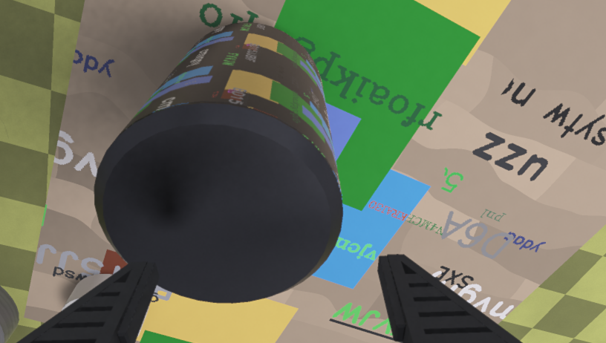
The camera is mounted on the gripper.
The can near x=227, y=171 is at a depth of 11.0 cm.
From where the picture was taken, pixel x=290, y=156 is about 10.8 cm away.
The distance from the camera to pixel x=536, y=259 is 27.9 cm.
Pixel x=567, y=320 is more remote from the camera than pixel x=602, y=157 by 7.7 cm.
